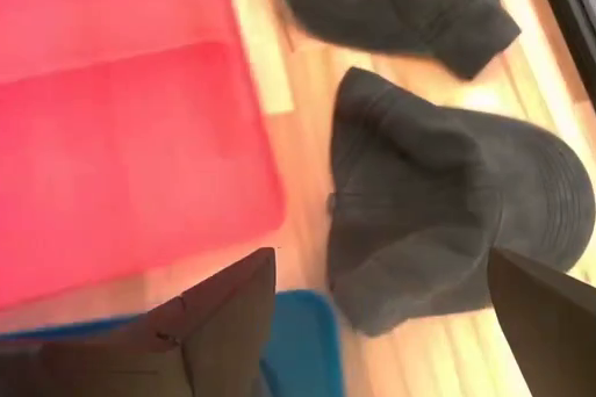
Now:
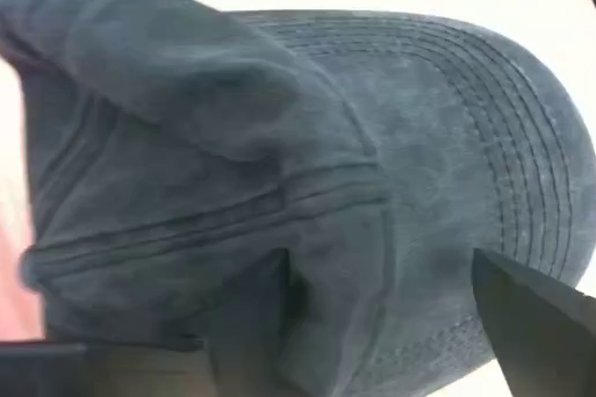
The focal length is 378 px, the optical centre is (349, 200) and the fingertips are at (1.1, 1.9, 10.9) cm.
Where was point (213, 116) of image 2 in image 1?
[432, 149]
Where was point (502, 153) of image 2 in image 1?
[550, 183]
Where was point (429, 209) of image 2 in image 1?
[517, 199]
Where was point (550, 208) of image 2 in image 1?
[570, 210]
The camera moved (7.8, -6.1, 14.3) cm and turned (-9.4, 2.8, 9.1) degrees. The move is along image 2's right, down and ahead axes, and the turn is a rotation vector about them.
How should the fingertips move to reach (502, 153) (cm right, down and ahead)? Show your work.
Match in image 1: (550, 183)
Lens distortion: small
With the camera's turn undone = (550, 183) rotated by (9.4, -2.8, -9.1) degrees = (522, 91)
Shift in y = 91 - 153 = -62 px
Pixels from centre = 91 - 200 = -109 px
Depth = (focal length * move down - pixels from centre * move ahead) / shift = (378 * (-6.1) - (-109) * 14.3) / (-62) = (-2305.8 - (-1558.7)) / (-62) = -747.1 / (-62) = 12.1 cm
Right of the camera = (x - centre x) * depth / focal length = (502 - 349) * 12.1 / 378 = 4.9 cm
Down from the camera = (y - centre y) * depth / focal length = (153 - 200) * 12.1 / 378 = -1.5 cm
Offset = (right, down, depth) - fingertips = (4.9, -1.5, 12.1) - (1.1, 1.9, 10.9) = (3.8, -3.4, 1.2) cm
Between the fingers? no
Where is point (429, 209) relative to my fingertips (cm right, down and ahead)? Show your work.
Match in image 1: (517, 199)
Lens distortion: small
With the camera's turn undone = (517, 199) rotated by (9.4, -2.8, -9.1) degrees = (491, 112)
Shift in y = 112 - 209 = -97 px
Pixels from centre = 112 - 200 = -88 px
Depth = (focal length * move down - pixels from centre * move ahead) / shift = (378 * (-6.1) - (-88) * 14.3) / (-97) = (-2305.8 - (-1258.4)) / (-97) = -1047.4 / (-97) = 10.8 cm
Right of the camera = (x - centre x) * depth / focal length = (429 - 349) * 10.8 / 378 = 2.3 cm
Down from the camera = (y - centre y) * depth / focal length = (209 - 200) * 10.8 / 378 = 0.3 cm
Offset = (right, down, depth) - fingertips = (2.3, 0.3, 10.8) - (1.1, 1.9, 10.9) = (1.2, -1.6, -0.1) cm
Between the fingers? maybe
